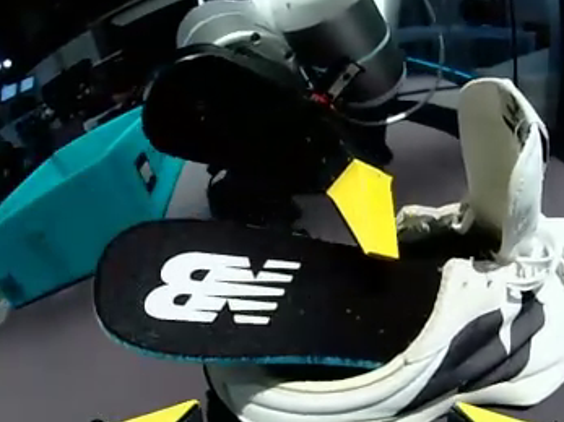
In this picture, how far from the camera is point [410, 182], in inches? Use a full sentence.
Relative to the camera, point [410, 182] sits at a depth of 15.3in.
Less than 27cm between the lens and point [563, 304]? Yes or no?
yes
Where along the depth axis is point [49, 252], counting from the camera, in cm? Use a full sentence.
Seen from the camera, point [49, 252] lies at a depth of 39.4cm.
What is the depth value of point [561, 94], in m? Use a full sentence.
Point [561, 94] appears at a camera distance of 1.326m.
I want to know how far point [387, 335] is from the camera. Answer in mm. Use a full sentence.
The distance between the lens and point [387, 335] is 121mm.
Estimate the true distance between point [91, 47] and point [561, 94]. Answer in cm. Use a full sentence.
The estimated distance from point [561, 94] to point [91, 47] is 615.6cm.
